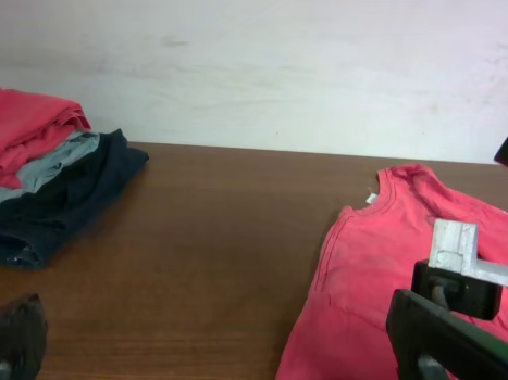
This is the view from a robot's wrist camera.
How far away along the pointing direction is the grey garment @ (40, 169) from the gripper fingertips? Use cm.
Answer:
29.5 cm.
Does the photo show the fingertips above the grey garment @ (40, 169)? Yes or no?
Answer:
No.
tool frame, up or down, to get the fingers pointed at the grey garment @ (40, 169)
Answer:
Down.
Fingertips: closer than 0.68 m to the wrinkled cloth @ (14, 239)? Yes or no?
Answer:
Yes.
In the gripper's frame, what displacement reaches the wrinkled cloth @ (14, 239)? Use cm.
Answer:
Left by 19.9 cm, then down by 12.4 cm, then forward by 21.0 cm.
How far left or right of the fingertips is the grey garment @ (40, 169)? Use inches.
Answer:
Left by 8.0 in.
